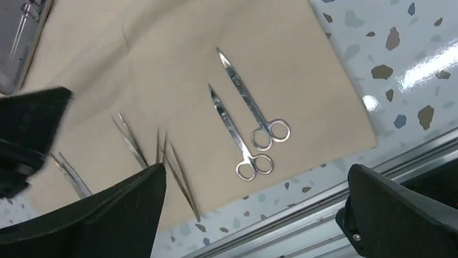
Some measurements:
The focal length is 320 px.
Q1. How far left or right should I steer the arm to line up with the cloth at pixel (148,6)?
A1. Left: 13.4 cm.

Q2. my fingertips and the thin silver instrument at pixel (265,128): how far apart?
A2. About 24.7 cm.

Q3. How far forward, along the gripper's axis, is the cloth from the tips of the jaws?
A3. About 28.3 cm.

